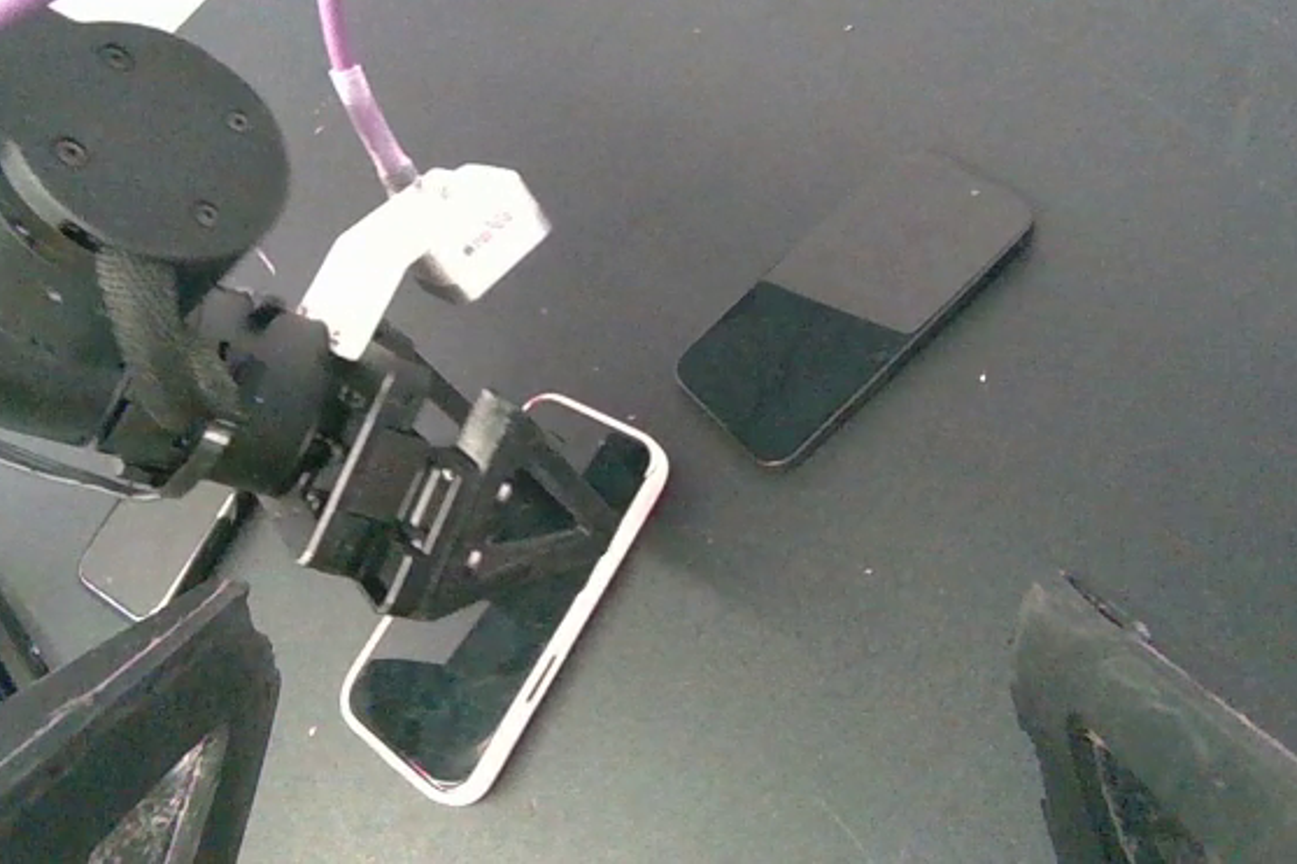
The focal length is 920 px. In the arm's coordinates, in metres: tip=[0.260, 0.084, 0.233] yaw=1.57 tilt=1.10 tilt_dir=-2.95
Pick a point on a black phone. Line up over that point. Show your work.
Black phone: at (820, 334)
Spot straight below the gripper: (907, 830)
Gap right in the image ≈ -0.004 m
Gap up in the image ≈ 0.173 m
Image right, in the arm's axes = (cos(yaw), sin(yaw)) = (cos(1.57), sin(1.57)) = (0.001, 1.000)
Image up, in the arm's axes = (-sin(yaw), cos(yaw)) = (-1.000, 0.001)
Move = gap right × image right + gap up × image up = -0.004 × (0.001, 1.000) + 0.173 × (-1.000, 0.001) = (-0.173, -0.004) m
Goal = tip + move = (0.260, 0.084) + (-0.173, -0.004) = (0.087, 0.080) m
Distance to move = √((-0.173)² + (-0.004)²) = 0.173 m
Lined up already (within 0.02 m)? 0.173 ≥ 0.02, so no
